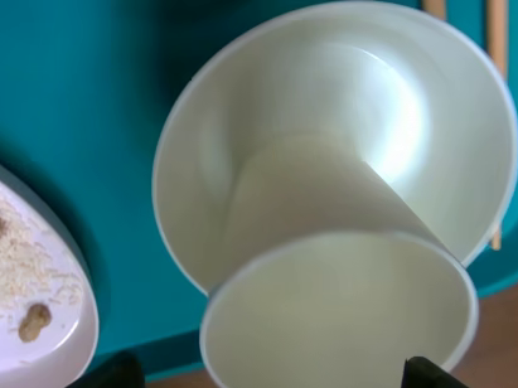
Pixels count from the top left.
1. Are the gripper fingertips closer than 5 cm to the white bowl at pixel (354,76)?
No.
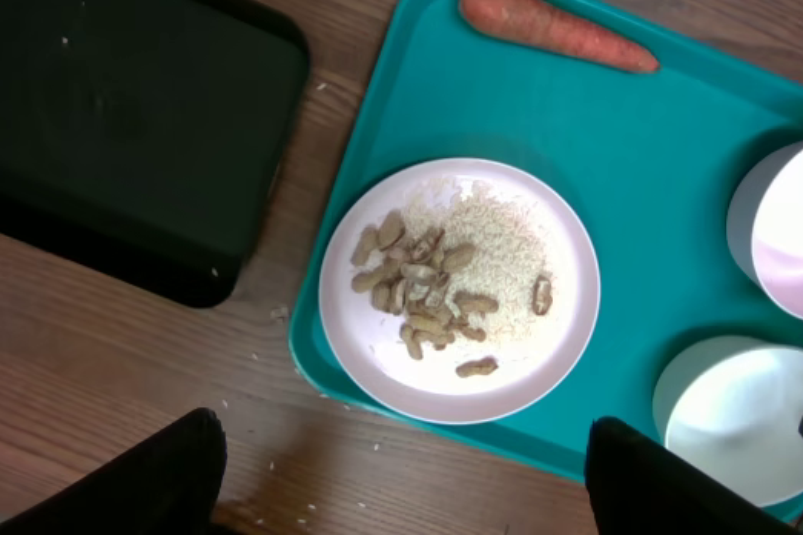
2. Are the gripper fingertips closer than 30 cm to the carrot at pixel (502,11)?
Yes.
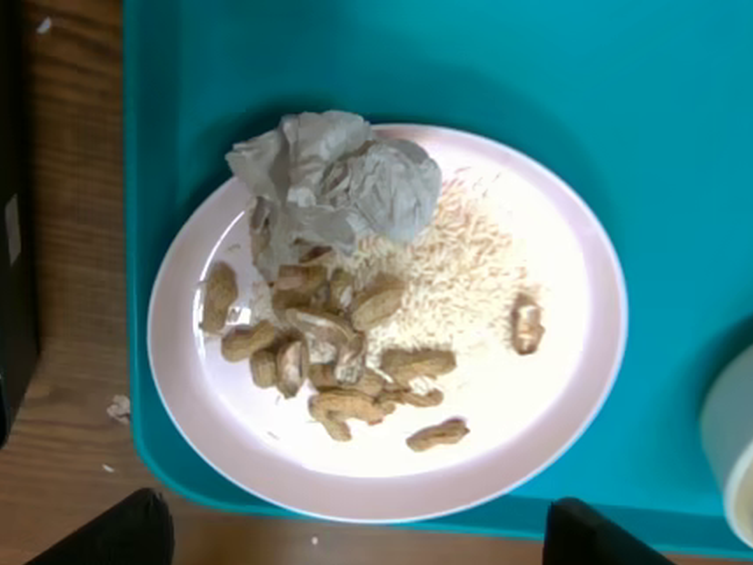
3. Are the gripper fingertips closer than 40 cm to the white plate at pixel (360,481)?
Yes.
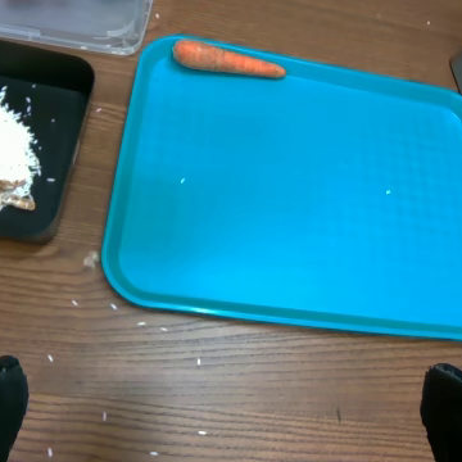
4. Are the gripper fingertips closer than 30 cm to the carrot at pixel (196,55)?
No.
